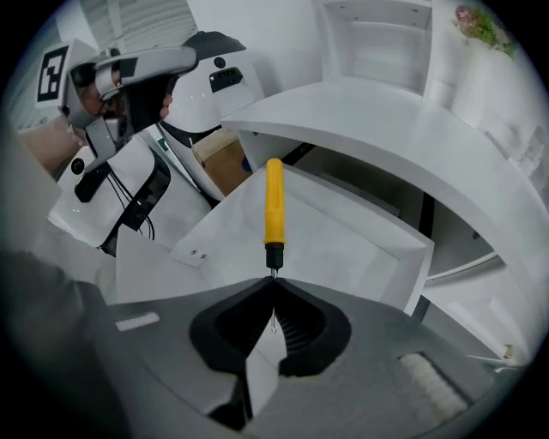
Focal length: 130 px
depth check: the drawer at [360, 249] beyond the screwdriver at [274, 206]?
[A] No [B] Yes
B
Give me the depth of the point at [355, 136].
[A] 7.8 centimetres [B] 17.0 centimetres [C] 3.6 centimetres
A
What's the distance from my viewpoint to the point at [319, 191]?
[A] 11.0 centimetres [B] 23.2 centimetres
B
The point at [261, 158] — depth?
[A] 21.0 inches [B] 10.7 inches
B
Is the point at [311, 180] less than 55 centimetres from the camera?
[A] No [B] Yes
B
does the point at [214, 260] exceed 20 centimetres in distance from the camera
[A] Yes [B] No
A
